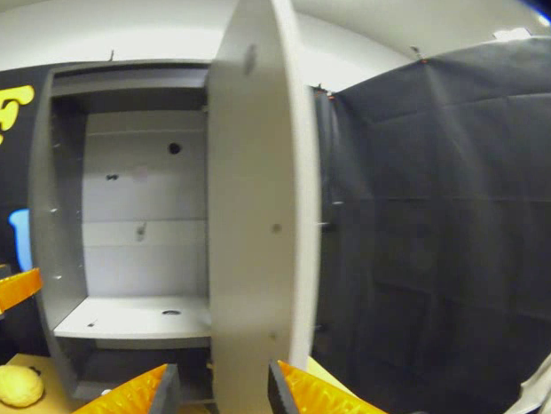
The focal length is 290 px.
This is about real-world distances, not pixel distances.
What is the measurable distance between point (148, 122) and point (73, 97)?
0.276 metres

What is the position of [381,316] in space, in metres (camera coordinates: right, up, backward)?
(0.423, -0.449, -0.957)

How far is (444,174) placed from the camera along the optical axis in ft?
2.605

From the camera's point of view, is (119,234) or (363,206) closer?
(119,234)

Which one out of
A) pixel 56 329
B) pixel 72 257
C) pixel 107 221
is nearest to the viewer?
pixel 56 329

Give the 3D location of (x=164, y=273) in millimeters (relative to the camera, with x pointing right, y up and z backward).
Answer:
(-294, -200, -700)

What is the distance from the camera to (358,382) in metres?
0.967

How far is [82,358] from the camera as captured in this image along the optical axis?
1.584ft

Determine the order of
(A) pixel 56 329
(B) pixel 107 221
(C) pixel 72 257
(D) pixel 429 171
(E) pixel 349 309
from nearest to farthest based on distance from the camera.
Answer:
(A) pixel 56 329, (C) pixel 72 257, (B) pixel 107 221, (D) pixel 429 171, (E) pixel 349 309

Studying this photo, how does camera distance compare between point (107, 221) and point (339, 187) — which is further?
point (339, 187)

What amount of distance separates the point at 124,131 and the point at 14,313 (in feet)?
2.530

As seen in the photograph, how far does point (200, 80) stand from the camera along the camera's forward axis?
0.531 metres

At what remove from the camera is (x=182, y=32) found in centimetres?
111.3

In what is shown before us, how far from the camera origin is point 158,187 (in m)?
0.715

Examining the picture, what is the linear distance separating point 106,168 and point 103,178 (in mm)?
32

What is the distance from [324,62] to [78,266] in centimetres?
163.8

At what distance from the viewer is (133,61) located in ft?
1.547

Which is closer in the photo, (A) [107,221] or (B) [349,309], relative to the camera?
(A) [107,221]

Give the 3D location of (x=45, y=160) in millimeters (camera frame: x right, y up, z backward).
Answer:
(-431, 119, -411)

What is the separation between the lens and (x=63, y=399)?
42.1 centimetres

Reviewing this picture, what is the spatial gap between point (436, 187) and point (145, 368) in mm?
1035

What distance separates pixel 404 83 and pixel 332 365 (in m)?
1.329

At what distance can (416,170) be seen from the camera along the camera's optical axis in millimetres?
885
